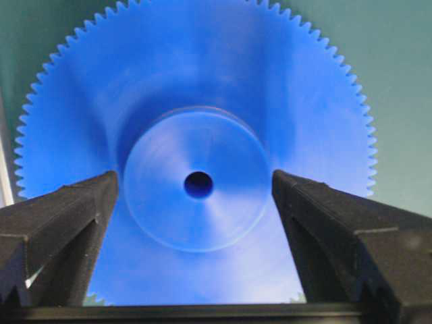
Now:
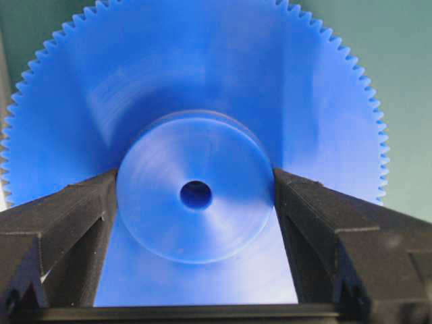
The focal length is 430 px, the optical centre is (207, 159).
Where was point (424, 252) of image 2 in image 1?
on the gripper
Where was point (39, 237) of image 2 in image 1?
on the gripper
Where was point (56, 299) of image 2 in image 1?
on the gripper
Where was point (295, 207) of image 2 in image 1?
on the gripper
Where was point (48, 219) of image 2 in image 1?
on the gripper
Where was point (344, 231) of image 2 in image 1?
on the gripper
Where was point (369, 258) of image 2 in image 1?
on the gripper
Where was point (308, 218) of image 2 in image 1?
on the gripper
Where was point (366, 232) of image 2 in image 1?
on the gripper
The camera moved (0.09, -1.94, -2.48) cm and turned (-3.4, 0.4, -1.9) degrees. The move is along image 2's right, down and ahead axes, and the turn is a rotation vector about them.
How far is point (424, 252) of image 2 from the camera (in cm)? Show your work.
Match in image 1: it moves with the camera, so can't triangulate
Estimated depth ≈ 9.0 cm
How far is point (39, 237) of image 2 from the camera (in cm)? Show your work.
Match in image 1: it moves with the camera, so can't triangulate
Estimated depth ≈ 9.8 cm
